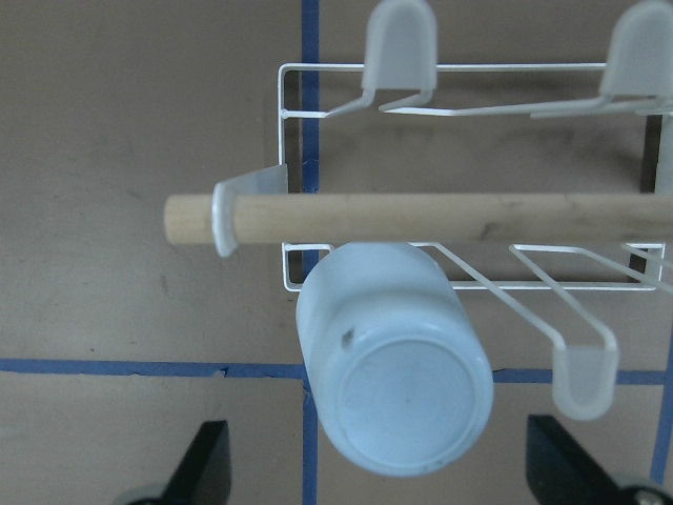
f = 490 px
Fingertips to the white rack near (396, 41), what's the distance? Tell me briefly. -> The Euclidean distance from the gripper fingertips to the white rack near (396, 41) is 0.118 metres.
